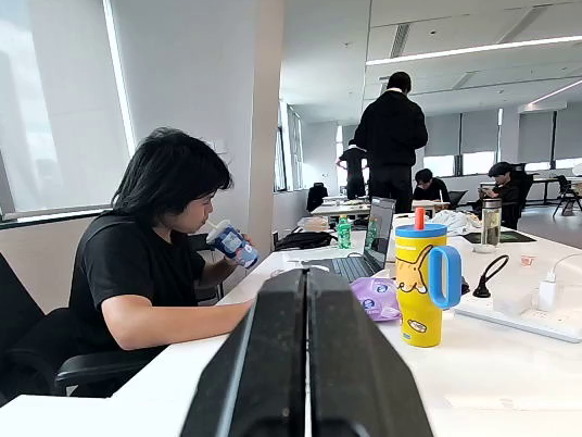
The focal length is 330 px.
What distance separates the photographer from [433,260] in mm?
507

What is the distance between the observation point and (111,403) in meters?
0.448

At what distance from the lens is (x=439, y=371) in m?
0.465

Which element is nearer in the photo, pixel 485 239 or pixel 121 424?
pixel 121 424

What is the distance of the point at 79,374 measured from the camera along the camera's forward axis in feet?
2.149

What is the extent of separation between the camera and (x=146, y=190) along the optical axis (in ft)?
2.703

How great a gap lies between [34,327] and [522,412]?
1194 millimetres

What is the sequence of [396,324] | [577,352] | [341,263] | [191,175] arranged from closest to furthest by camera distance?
[577,352]
[396,324]
[191,175]
[341,263]

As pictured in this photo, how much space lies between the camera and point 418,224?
539 millimetres

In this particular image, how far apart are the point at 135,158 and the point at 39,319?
620 mm

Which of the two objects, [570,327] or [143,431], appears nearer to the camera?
[143,431]

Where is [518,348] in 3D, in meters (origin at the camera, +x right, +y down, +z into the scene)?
(0.375, 0.213, 0.509)

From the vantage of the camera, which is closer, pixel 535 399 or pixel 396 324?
pixel 535 399

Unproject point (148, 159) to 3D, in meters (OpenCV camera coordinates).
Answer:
(-0.349, -0.142, 0.843)

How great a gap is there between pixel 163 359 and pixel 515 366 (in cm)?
57.2

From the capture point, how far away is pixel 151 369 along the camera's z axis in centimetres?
54.0

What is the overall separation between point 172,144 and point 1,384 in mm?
725

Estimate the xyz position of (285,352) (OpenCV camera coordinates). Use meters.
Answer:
(-0.001, 0.025, 0.060)

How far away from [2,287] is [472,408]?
1192 mm

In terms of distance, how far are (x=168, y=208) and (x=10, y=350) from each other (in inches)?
21.27

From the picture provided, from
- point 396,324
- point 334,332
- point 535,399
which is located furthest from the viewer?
point 396,324

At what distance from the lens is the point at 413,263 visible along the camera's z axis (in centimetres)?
53.3

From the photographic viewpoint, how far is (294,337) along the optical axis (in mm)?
63
